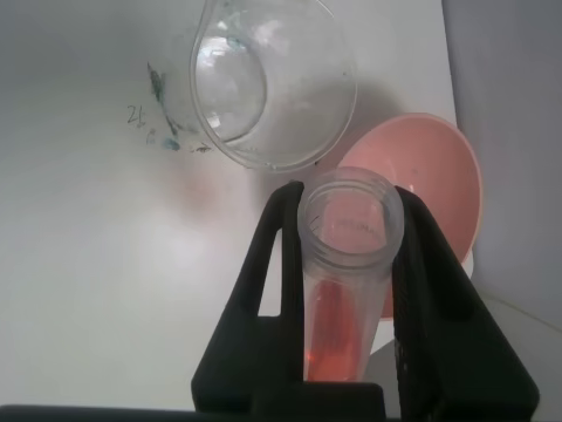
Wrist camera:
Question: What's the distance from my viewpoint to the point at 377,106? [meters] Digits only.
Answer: 0.315

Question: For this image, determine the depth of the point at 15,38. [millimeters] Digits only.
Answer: 213

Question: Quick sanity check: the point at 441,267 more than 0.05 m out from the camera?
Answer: Yes

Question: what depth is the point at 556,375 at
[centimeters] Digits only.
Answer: 33.8

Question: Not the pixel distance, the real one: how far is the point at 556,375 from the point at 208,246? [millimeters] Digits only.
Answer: 346

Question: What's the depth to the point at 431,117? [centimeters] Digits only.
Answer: 24.7

